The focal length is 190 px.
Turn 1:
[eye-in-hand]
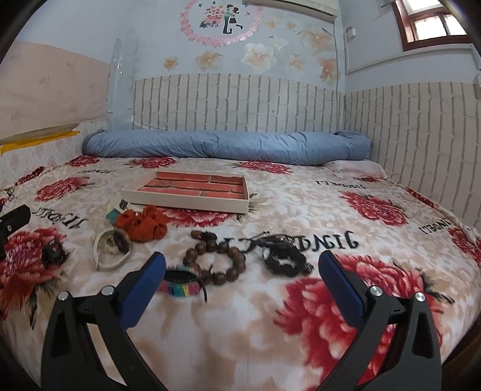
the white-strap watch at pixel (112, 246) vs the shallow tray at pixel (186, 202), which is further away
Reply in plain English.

The shallow tray, by depth.

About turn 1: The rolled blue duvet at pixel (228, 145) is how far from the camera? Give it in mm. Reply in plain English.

The rolled blue duvet at pixel (228, 145) sits about 1024 mm away.

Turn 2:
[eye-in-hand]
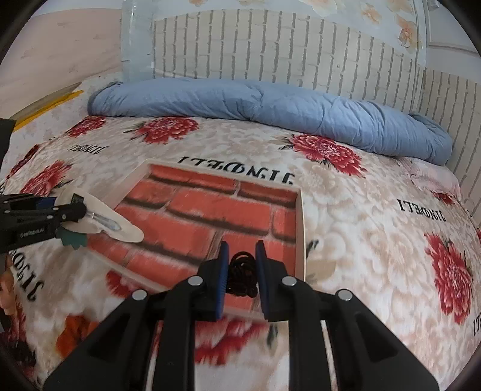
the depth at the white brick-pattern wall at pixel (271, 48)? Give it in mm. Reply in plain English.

The camera is 793 mm from the white brick-pattern wall at pixel (271, 48).

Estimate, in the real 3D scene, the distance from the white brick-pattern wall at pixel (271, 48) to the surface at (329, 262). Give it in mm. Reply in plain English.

Close to 1092 mm.

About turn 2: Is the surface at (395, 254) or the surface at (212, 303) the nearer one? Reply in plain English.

The nearer one is the surface at (212, 303).

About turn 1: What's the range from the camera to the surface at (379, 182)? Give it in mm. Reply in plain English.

Looks like 841 mm.

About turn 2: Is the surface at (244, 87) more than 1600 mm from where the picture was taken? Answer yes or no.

no

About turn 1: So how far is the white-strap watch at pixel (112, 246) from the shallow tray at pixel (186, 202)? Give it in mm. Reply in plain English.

roughly 209 mm

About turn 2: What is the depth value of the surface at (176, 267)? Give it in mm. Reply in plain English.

226 mm.

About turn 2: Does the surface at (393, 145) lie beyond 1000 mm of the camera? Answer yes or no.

no

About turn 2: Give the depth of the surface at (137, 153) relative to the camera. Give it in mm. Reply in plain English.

The surface at (137, 153) sits about 456 mm away.

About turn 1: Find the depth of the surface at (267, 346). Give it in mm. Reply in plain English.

Its depth is about 137 mm.

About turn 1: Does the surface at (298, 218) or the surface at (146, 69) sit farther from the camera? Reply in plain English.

It would be the surface at (146, 69).

